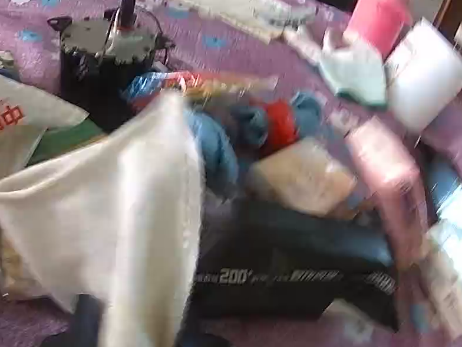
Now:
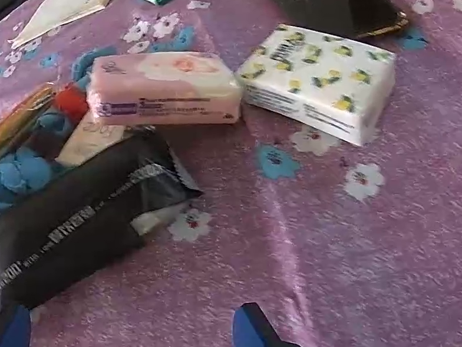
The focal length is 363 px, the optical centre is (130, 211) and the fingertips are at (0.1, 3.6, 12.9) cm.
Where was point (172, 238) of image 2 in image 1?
[343, 331]
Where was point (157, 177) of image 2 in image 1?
[389, 294]
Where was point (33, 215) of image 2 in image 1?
[296, 240]
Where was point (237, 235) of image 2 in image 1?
out of view
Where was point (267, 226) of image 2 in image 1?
out of view
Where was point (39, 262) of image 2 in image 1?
[260, 285]
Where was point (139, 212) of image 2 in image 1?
[342, 296]
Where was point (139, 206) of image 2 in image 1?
[347, 292]
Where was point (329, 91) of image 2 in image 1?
out of view
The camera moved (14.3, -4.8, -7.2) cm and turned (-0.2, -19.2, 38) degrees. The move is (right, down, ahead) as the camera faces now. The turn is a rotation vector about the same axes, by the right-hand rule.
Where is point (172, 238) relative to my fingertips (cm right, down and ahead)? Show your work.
In image 1: (343, 331)
Lens distortion: too large to triangulate
Depth by eye: about 17.8 cm
Right of the camera = (x - centre x) * depth / focal length = (172 - 130) * 17.8 / 363 = 2.1 cm
Down from the camera = (y - centre y) * depth / focal length = (238 - 211) * 17.8 / 363 = 1.3 cm
Offset = (right, down, depth) - fingertips = (2.1, 1.3, 17.8) - (0.1, 3.6, 12.9) = (2.0, -2.3, 4.9) cm
Would the fingertips close on that exact spot? no
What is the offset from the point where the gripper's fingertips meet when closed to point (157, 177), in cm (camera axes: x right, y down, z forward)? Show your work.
In image 1: (389, 294)
Lens distortion: too large to triangulate
Depth by eye: about 16.5 cm
Right of the camera = (x - centre x) * depth / focal length = (157 - 130) * 16.5 / 363 = 1.2 cm
Down from the camera = (y - centre y) * depth / focal length = (177 - 211) * 16.5 / 363 = -1.5 cm
Offset = (right, down, depth) - fingertips = (1.2, -1.5, 16.5) - (0.1, 3.6, 12.9) = (1.1, -5.1, 3.6) cm
Would the fingertips close on that exact spot? no
